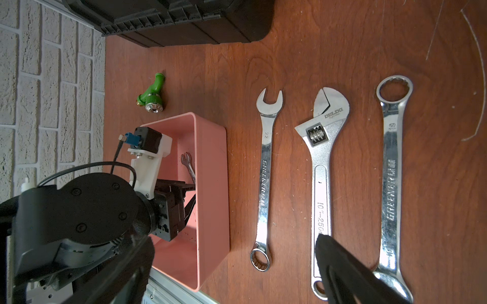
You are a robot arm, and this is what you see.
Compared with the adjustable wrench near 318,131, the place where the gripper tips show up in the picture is lower.
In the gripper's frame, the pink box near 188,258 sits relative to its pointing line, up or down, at 20 cm down.
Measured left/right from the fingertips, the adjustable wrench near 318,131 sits 10 cm right.
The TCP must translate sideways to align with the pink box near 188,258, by 9 cm left.
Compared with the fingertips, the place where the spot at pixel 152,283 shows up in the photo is lower.
